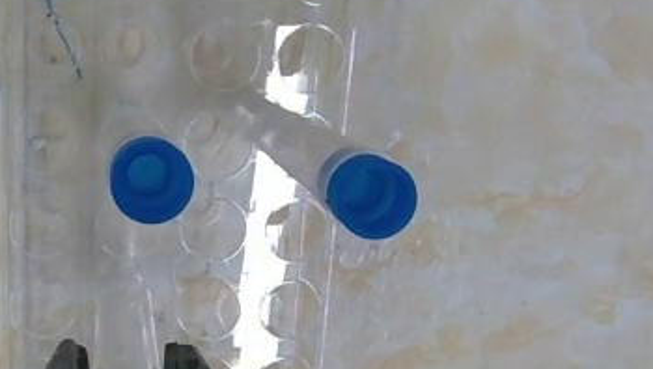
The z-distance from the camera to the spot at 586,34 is twenty-three centimetres.
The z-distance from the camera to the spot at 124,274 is twenty-one centimetres.
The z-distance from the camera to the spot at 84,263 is twenty centimetres.
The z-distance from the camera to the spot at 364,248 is twenty-three centimetres.
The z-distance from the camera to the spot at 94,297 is twenty-one centimetres.
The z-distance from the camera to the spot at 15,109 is nineteen centimetres.
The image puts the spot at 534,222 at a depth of twenty-four centimetres.
